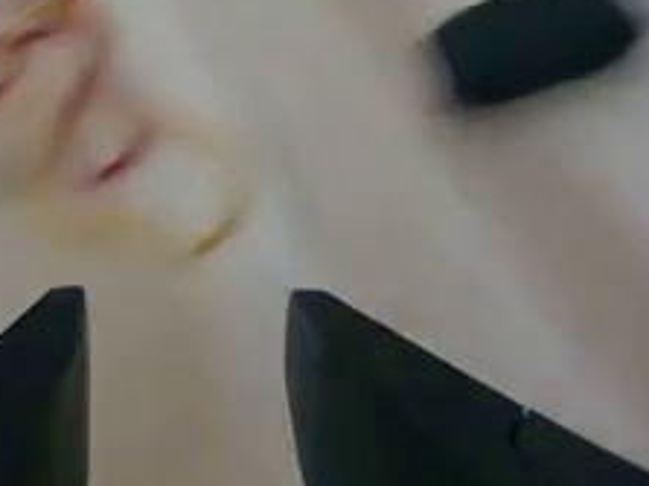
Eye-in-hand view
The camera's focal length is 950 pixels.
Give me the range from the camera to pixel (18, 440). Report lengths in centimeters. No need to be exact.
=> About 7 cm.
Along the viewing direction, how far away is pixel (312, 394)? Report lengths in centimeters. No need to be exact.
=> It's about 10 cm away.
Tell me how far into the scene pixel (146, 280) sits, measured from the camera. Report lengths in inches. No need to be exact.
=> It's 11 in away.
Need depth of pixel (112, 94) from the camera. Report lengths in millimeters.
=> It's 327 mm away.
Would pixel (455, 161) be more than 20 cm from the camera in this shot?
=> yes
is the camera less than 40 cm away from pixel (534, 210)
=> yes
